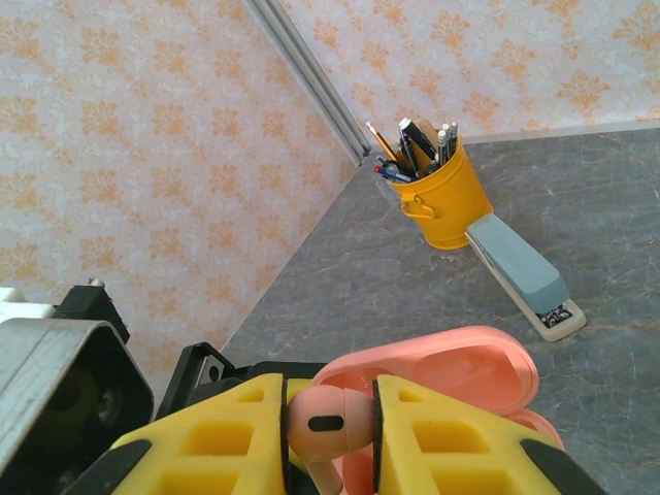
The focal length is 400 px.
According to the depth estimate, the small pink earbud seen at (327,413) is 3.2 inches from the camera.
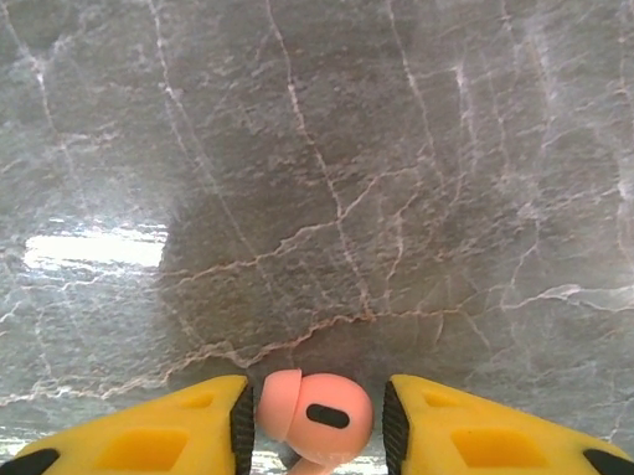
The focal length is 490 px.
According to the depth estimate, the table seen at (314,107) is 3.1 inches from the camera.
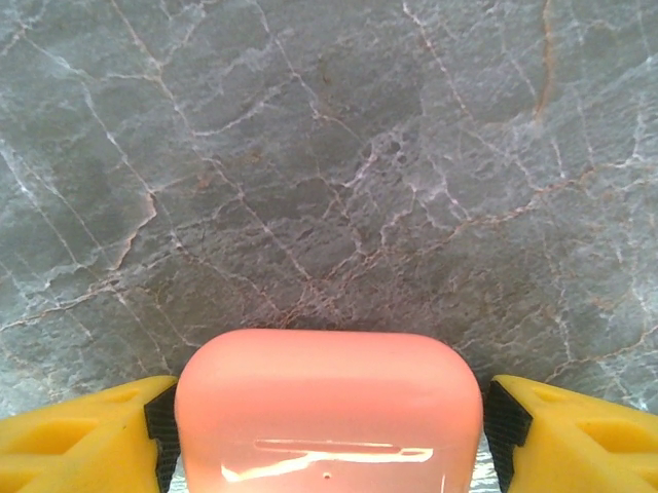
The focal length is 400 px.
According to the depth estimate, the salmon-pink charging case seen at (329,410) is 2.8 inches from the camera.
